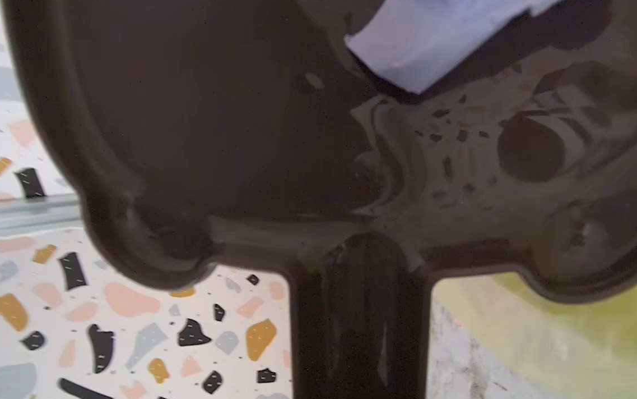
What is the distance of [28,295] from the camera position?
1.634 feet

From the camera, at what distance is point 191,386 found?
48.3 cm

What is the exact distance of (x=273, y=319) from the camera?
22.67 inches

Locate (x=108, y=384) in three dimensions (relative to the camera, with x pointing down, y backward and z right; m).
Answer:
(0.212, -0.461, -0.253)

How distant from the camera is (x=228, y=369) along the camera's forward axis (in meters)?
0.510

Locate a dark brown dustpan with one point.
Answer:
(229, 74)

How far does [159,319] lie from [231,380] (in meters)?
0.126

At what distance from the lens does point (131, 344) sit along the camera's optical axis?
0.496 m

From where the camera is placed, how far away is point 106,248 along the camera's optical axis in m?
0.085

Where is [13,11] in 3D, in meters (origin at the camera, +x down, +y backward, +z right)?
(-0.034, -0.088, -0.060)

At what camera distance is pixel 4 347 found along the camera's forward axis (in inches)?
17.96

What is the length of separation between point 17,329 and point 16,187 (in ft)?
0.550

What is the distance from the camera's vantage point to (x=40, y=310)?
0.492 meters
